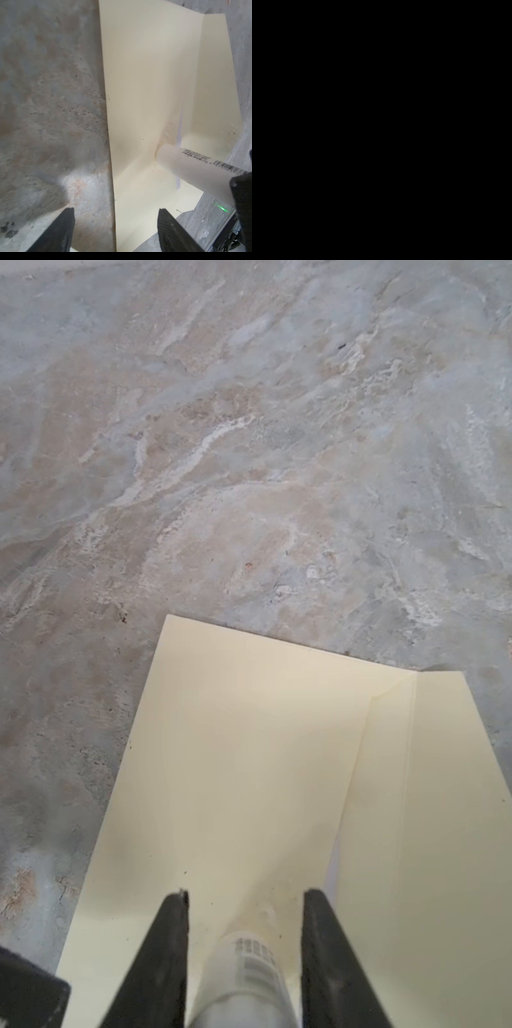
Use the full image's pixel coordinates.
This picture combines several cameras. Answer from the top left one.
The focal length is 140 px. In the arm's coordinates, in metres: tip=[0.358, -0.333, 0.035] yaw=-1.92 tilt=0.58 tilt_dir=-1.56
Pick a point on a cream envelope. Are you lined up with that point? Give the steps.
Cream envelope: at (149, 76)
Where the gripper would land: (98, 192)
Offset right in the picture: about 0.043 m
Offset up in the picture: about 0.085 m
Picture right, in the arm's axes = (cos(yaw), sin(yaw)) = (cos(-1.92), sin(-1.92)) = (-0.342, -0.940)
Picture up, in the arm's axes = (-sin(yaw), cos(yaw)) = (0.940, -0.342)
Move = offset right * picture right + offset up * picture up = 0.043 * (-0.342, -0.940) + 0.085 * (0.940, -0.342) = (0.065, -0.069) m
New position = tip + move = (0.358, -0.333) + (0.065, -0.069) = (0.423, -0.402) m
Distance to move = sqrt(0.065^2 + (-0.069)^2) = 0.095 m
Lined up (within 0.02 m)? 0.095 >= 0.02, so no
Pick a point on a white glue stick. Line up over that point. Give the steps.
White glue stick: at (194, 168)
Where the gripper would land: (98, 192)
Offset right in the picture: about 0.064 m
Offset up in the picture: about 0.021 m
Picture right, in the arm's axes = (cos(yaw), sin(yaw)) = (cos(-1.92), sin(-1.92)) = (-0.342, -0.940)
Picture up, in the arm's axes = (-sin(yaw), cos(yaw)) = (0.940, -0.342)
Move = offset right * picture right + offset up * picture up = 0.064 * (-0.342, -0.940) + 0.021 * (0.940, -0.342) = (-0.002, -0.067) m
New position = tip + move = (0.358, -0.333) + (-0.002, -0.067) = (0.356, -0.400) m
Distance to move = sqrt((-0.002)^2 + (-0.067)^2) = 0.067 m
Lined up before moving (within 0.02 m)? 0.067 >= 0.02, so no
